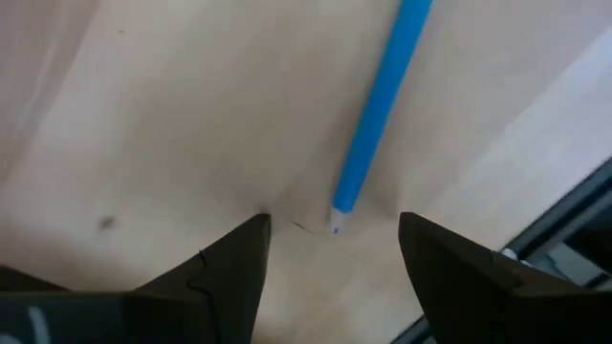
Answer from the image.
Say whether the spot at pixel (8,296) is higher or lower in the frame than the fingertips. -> lower
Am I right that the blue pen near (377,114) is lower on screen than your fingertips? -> no
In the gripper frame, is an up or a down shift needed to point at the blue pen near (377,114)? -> up
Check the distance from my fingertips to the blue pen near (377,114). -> roughly 4.2 centimetres
